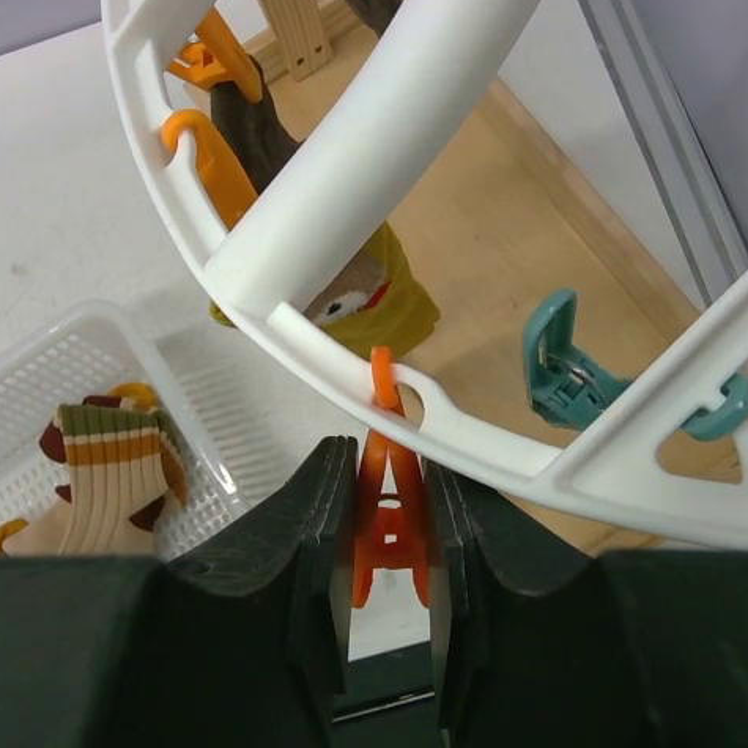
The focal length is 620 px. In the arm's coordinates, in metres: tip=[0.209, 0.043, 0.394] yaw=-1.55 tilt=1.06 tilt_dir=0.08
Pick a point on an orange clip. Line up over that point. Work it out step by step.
Orange clip: at (377, 523)
Where the gripper would land: (381, 446)
Offset right in the picture ≈ 0.002 m
Offset up in the picture ≈ -0.017 m
Picture right, in the arm's axes = (cos(yaw), sin(yaw)) = (cos(-1.55), sin(-1.55)) = (0.021, -1.000)
Picture up, in the arm's axes = (-sin(yaw), cos(yaw)) = (1.000, 0.021)
Move = offset right × picture right + offset up × picture up = 0.002 × (0.021, -1.000) + (-0.017) × (1.000, 0.021) = (-0.017, -0.002) m
Target = tip + move = (0.209, 0.043) + (-0.017, -0.002) = (0.192, 0.041) m
Length of the move = √((-0.017)² + (-0.002)²) = 0.017 m
Lined up before moving (within 0.02 m)? 0.017 < 0.02, so yes
